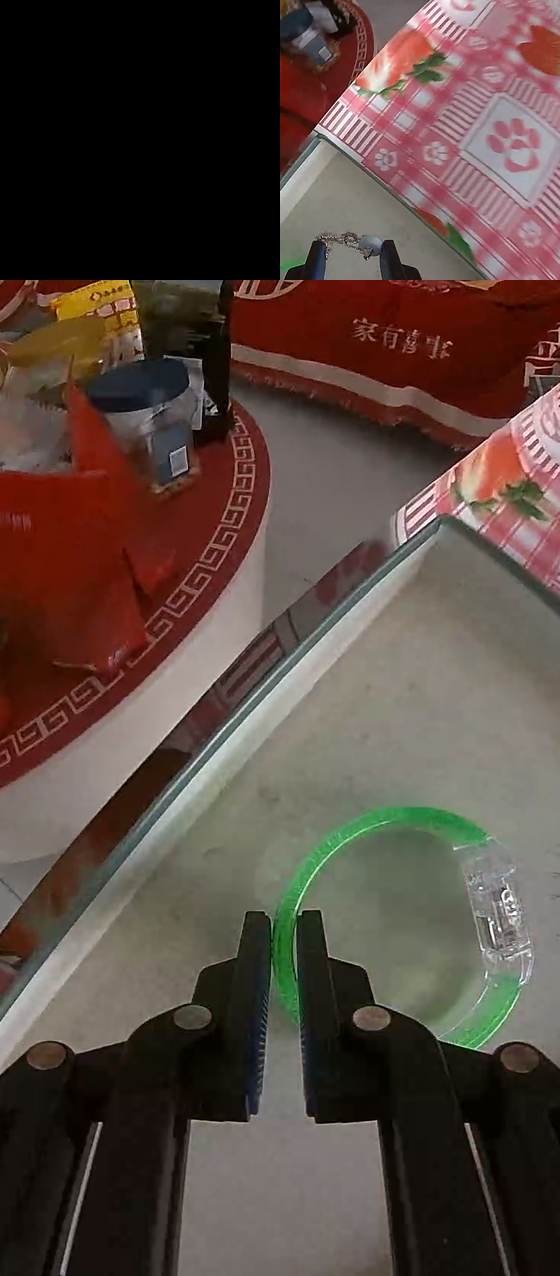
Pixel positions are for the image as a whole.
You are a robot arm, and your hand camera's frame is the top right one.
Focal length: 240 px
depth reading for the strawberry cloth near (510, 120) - 7 inches
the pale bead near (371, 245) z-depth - 5 inches
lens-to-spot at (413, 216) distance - 6 inches
